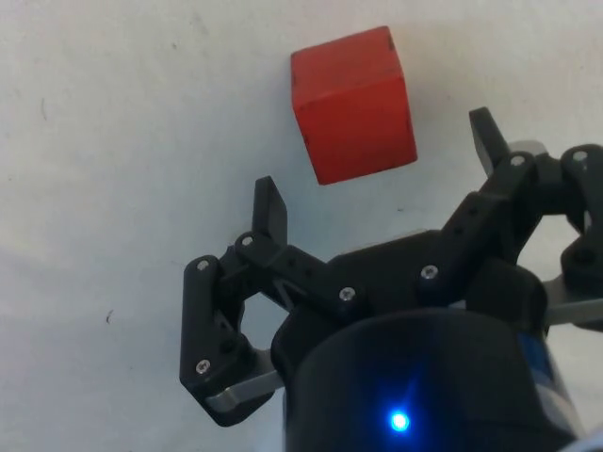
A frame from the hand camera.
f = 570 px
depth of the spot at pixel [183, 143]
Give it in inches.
Roughly 12.6in
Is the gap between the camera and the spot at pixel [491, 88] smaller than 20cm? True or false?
False
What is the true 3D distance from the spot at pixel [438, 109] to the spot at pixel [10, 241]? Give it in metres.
Roughly 0.276m
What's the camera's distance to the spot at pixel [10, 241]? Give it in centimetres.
Roughly 36.9cm
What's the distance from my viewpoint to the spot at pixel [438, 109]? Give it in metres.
Roughly 0.312m
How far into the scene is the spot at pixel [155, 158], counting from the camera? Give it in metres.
Roughly 0.328m
